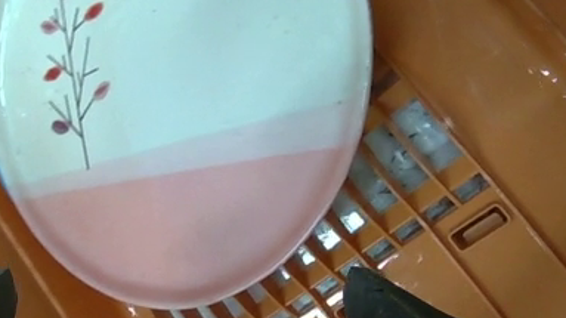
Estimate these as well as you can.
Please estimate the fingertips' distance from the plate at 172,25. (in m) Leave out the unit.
0.133
